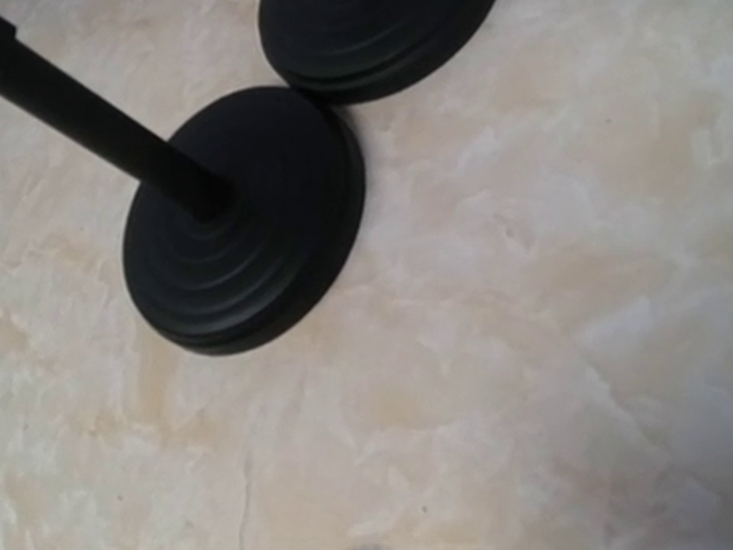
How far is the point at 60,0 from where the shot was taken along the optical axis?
19.05 inches

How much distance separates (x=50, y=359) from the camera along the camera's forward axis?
0.361 meters

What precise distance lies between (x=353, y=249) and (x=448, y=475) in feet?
0.297

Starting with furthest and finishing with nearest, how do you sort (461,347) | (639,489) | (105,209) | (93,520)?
1. (105,209)
2. (93,520)
3. (461,347)
4. (639,489)

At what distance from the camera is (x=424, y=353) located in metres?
0.266

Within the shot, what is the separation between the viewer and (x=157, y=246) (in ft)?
1.062

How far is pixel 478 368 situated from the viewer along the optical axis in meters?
0.254

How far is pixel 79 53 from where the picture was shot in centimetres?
44.5

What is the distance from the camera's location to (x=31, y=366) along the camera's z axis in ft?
1.205

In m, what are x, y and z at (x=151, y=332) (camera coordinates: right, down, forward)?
(-0.089, 0.024, 0.333)

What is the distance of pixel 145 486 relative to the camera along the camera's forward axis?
306mm

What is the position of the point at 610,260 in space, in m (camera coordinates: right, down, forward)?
(0.074, -0.004, 0.244)

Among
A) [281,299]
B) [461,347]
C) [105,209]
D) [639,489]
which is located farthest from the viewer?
[105,209]

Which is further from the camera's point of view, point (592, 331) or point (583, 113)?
point (583, 113)

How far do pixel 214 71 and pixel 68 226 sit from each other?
0.348 ft

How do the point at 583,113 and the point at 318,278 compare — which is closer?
the point at 583,113

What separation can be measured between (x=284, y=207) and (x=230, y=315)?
4.4 centimetres

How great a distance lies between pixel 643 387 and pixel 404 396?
77mm

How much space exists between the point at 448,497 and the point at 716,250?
4.25 inches

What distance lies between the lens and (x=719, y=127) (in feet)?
0.786

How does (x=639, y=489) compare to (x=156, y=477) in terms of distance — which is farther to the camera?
(x=156, y=477)

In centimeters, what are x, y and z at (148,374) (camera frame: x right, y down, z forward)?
(-8.9, 4.1, 32.6)

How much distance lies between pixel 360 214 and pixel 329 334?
4.5cm
